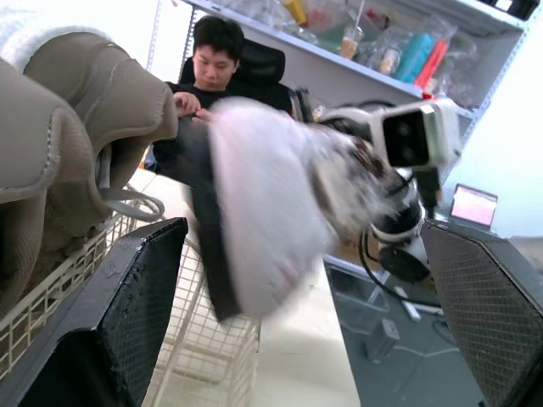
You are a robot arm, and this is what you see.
1. What's the straight distance from point (28, 236) over to point (39, 291)?
A. 0.043 m B. 0.075 m
A
2. Less than 0.2 m between the lens and point (56, 129)?
A. Yes B. No
A
3. Work out how far point (124, 155) is from the camera's viewpoint.
A. 0.396 m B. 0.740 m C. 1.383 m D. 0.212 m
D
4. Of point (120, 369) and point (39, 291), which is a longer way from the camera?
A. point (39, 291) B. point (120, 369)
A
